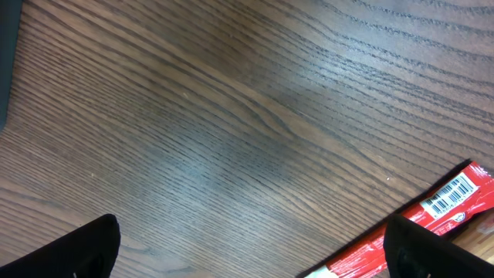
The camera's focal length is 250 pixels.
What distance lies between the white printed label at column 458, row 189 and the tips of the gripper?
15.6cm

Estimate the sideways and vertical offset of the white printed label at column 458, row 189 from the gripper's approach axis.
right 14.0cm, then down 2.9cm

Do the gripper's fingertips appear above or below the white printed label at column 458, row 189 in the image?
below

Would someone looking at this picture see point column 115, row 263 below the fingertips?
yes

